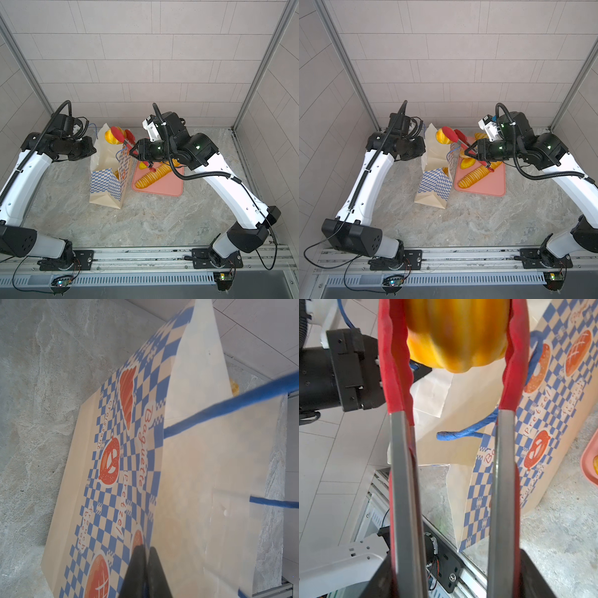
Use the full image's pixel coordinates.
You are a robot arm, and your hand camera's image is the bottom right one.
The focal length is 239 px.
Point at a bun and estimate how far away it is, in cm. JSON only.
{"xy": [457, 310], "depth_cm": 11.1}
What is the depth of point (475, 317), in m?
0.113
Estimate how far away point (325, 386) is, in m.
0.228
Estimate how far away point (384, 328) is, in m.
0.105
